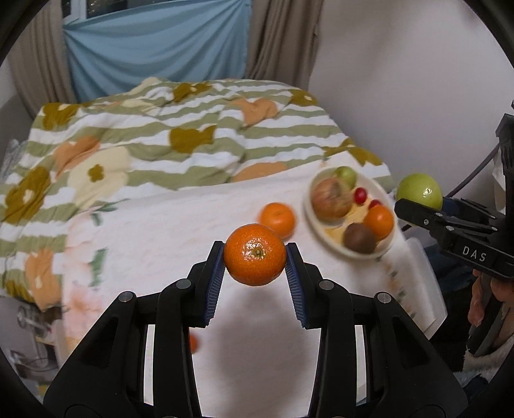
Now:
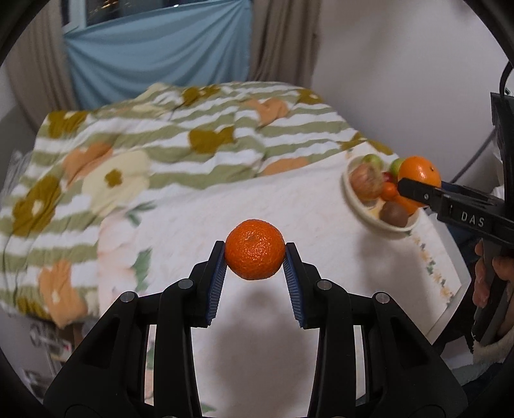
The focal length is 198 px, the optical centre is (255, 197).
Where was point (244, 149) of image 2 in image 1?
[221, 151]
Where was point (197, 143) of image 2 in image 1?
[176, 142]
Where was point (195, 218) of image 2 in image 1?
[146, 223]
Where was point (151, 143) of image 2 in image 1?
[134, 140]
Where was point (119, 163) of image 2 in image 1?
[102, 158]
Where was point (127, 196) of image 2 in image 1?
[107, 192]
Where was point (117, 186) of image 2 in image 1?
[99, 181]
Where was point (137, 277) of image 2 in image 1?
[93, 273]
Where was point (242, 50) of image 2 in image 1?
[240, 47]
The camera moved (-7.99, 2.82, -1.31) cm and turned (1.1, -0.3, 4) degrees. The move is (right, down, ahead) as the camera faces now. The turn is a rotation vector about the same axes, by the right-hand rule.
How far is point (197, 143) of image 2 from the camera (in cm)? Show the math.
Match in image 1: (176, 142)
Lens distortion: too large to triangulate
Depth by eye ≈ 65.7 cm
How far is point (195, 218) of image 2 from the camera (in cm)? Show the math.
Match in image 1: (146, 223)
Lens distortion: too large to triangulate
Depth by eye ≈ 30.6 cm
